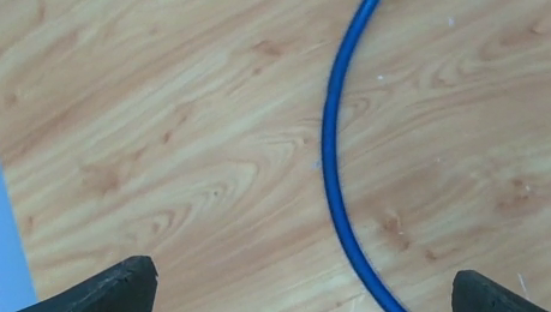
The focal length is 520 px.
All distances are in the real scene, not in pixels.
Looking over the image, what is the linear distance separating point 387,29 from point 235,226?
0.637ft

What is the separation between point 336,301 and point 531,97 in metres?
0.20

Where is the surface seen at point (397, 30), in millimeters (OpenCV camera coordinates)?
(94, -95, 403)

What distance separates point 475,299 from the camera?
124 millimetres

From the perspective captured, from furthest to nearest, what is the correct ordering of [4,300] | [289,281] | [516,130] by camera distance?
1. [4,300]
2. [289,281]
3. [516,130]

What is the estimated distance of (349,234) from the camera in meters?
0.38

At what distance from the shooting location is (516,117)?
36.0 centimetres

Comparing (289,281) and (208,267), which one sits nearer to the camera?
(289,281)

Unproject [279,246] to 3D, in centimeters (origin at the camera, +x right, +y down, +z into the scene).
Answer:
(0.3, 7.1, 40.3)

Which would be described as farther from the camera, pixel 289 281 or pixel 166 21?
pixel 166 21

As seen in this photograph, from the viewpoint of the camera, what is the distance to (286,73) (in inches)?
16.90

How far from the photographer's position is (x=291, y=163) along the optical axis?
1.354ft

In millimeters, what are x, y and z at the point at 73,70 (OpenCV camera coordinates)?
(-189, -79, 508)

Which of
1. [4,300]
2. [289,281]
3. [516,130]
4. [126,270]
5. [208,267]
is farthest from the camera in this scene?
[4,300]

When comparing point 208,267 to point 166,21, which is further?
point 166,21

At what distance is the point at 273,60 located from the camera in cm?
43.6

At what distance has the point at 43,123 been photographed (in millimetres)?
509

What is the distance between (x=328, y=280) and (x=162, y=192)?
0.16 metres

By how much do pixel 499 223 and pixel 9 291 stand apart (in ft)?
1.41

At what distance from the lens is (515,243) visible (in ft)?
1.12

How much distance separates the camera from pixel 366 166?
0.39 meters

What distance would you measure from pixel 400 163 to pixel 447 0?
0.418 ft
